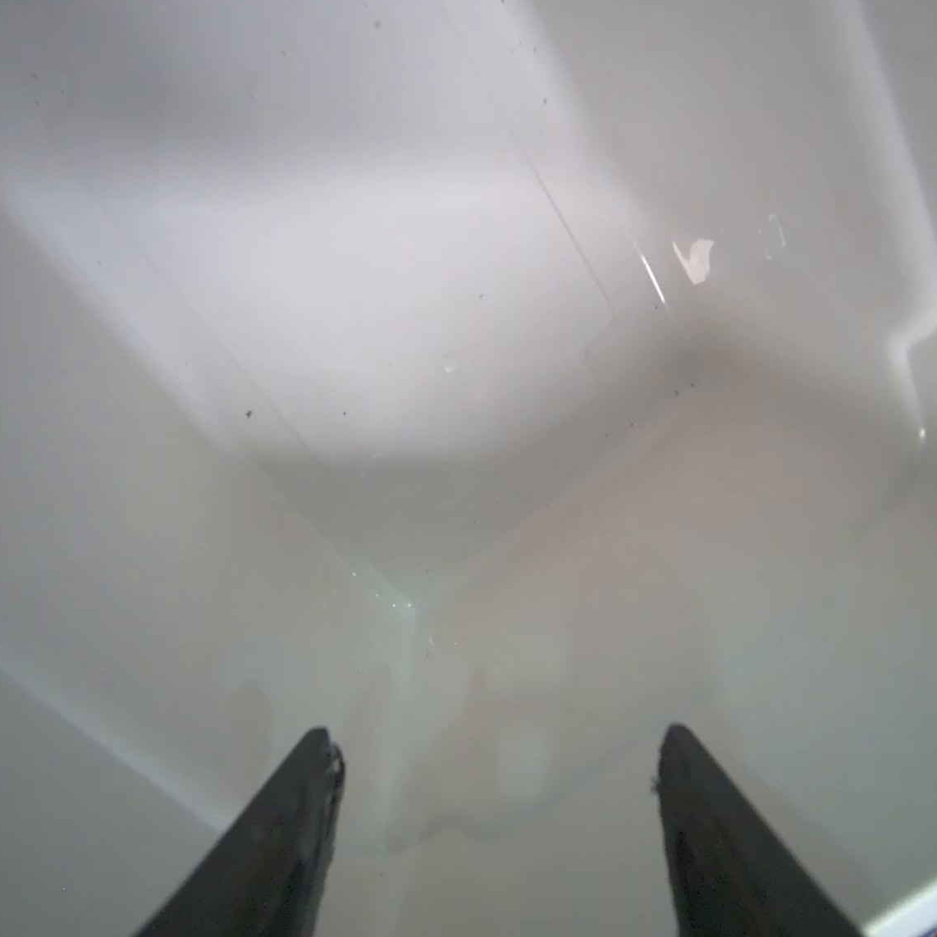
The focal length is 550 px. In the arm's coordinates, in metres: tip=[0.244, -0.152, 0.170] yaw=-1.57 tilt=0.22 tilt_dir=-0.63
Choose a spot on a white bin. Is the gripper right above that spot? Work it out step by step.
White bin: pixel (256, 388)
Spot straight below the gripper: (441, 460)
Gap right in the picture ≈ -0.075 m
Gap up in the picture ≈ 0.032 m
Picture right, in the arm's axes = (cos(yaw), sin(yaw)) = (cos(-1.57), sin(-1.57)) = (0.001, -1.000)
Picture up, in the arm's axes = (-sin(yaw), cos(yaw)) = (1.000, 0.001)
Move = gap right · picture right + gap up · picture up = -0.075 · (0.001, -1.000) + 0.032 · (1.000, 0.001) = (0.032, 0.075) m
Goal = tip + move = (0.244, -0.152) + (0.032, 0.075) = (0.276, -0.077) m
Length of the move = √(0.032² + 0.075²) = 0.082 m
Lined up (within 0.02 m)? 0.082 ≥ 0.02, so no
